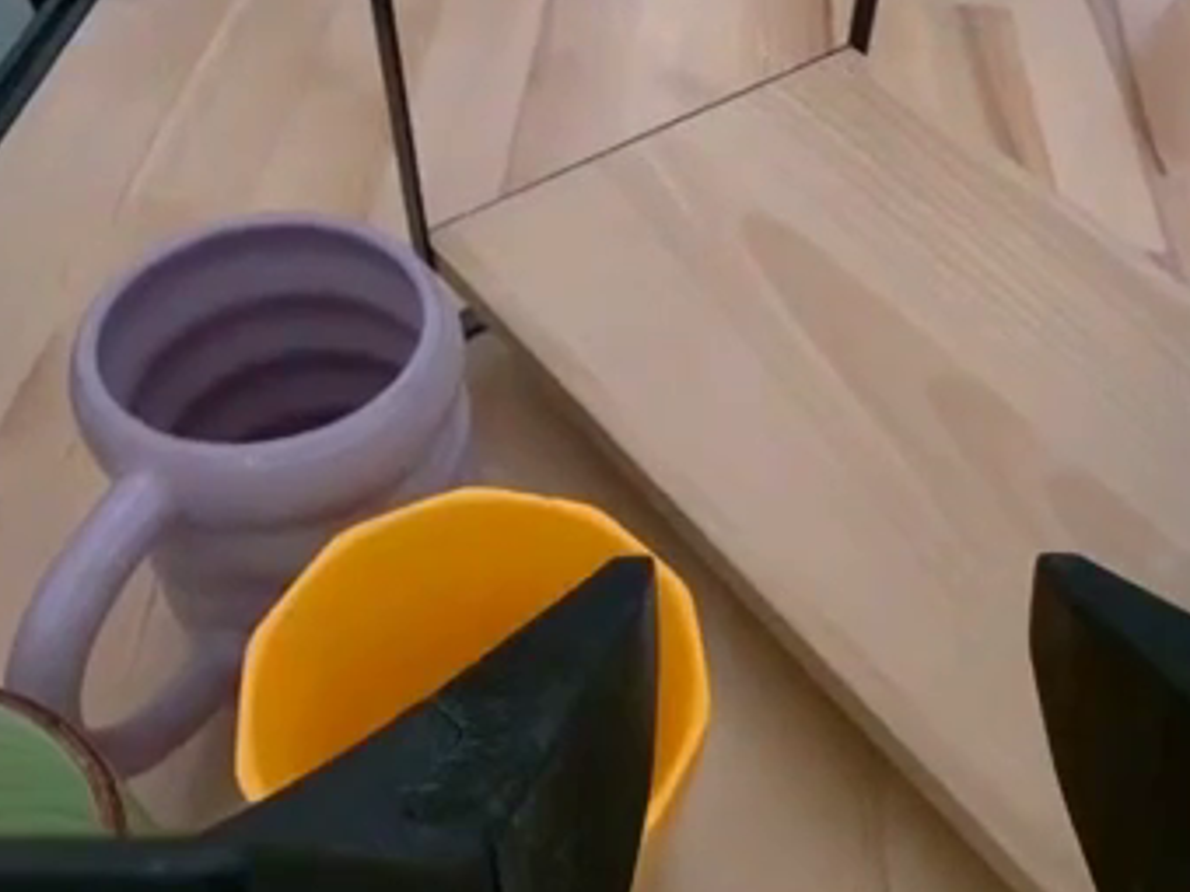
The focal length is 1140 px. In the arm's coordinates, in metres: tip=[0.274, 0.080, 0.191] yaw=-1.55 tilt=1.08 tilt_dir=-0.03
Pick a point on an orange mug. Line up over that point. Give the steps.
Orange mug: pixel (421, 589)
Going straight down, the gripper lands: below the picture
Gap right in the picture: about -0.074 m
Gap up in the picture: about 0.077 m
Picture right, in the arm's axes = (cos(yaw), sin(yaw)) = (cos(-1.55), sin(-1.55)) = (0.021, -1.000)
Picture up, in the arm's axes = (-sin(yaw), cos(yaw)) = (1.000, 0.021)
Move = gap right * picture right + gap up * picture up = -0.074 * (0.021, -1.000) + 0.077 * (1.000, 0.021) = (0.075, 0.076) m
New position = tip + move = (0.274, 0.080) + (0.075, 0.076) = (0.349, 0.156) m
Length of the move = sqrt(0.075^2 + 0.076^2) = 0.107 m
Lined up already (within 0.02 m)? 0.107 >= 0.02, so no
